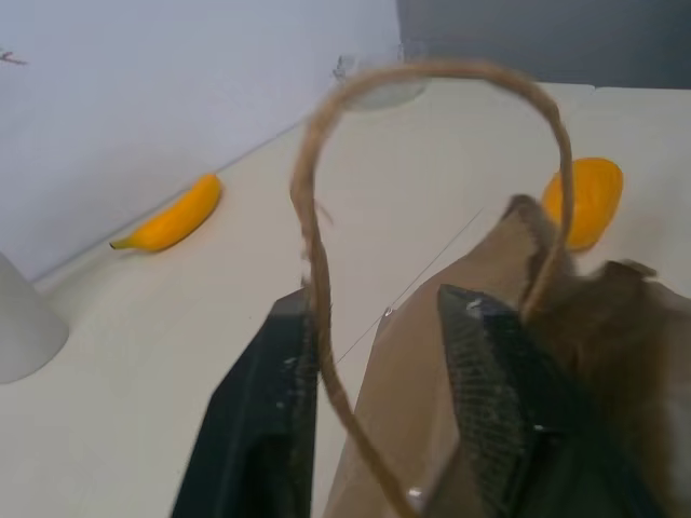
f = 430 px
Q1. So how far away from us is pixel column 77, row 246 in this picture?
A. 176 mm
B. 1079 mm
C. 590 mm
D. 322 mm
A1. C. 590 mm

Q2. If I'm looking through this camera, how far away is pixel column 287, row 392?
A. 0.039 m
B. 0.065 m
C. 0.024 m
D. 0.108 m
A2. B. 0.065 m

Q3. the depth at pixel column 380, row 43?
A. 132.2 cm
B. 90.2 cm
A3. B. 90.2 cm

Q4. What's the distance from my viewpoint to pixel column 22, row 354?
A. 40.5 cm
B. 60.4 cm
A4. A. 40.5 cm

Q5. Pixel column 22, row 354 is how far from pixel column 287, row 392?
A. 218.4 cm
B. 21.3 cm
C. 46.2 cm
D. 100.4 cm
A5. C. 46.2 cm

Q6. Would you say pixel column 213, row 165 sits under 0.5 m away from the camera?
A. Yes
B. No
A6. B. No

